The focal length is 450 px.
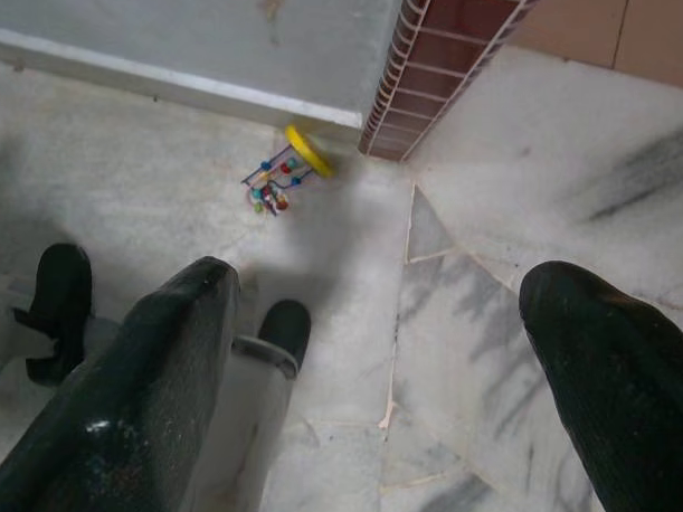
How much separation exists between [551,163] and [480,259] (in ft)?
0.594

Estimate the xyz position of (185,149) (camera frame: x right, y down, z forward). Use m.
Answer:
(-0.226, -0.154, 0.650)

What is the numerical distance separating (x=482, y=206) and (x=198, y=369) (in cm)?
64.3

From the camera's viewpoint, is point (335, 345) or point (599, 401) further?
point (335, 345)

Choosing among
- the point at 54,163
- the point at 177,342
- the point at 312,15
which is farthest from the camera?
the point at 54,163

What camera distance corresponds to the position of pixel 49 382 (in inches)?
24.14

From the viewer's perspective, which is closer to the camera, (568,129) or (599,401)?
(599,401)

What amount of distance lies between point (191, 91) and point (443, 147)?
358 mm

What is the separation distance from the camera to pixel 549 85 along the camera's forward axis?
67.6 centimetres

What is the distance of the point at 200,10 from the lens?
0.394 meters

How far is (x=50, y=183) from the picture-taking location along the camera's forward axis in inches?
25.39

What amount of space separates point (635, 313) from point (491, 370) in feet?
2.104

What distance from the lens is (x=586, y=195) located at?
0.680 m

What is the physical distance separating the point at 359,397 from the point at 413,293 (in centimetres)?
16.9

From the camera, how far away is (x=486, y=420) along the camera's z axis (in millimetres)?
667

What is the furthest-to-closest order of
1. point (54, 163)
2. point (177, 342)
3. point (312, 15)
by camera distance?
point (54, 163), point (312, 15), point (177, 342)

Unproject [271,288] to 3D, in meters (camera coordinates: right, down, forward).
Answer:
(-0.101, 0.048, 0.654)

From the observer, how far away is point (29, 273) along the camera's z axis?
64.3cm

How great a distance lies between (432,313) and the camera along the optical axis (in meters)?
0.665

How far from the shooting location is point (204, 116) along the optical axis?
65.1 cm

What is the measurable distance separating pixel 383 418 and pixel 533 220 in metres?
0.366

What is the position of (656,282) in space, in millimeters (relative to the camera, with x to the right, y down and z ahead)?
(477, 40, 685)

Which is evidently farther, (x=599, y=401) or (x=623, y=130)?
(x=623, y=130)
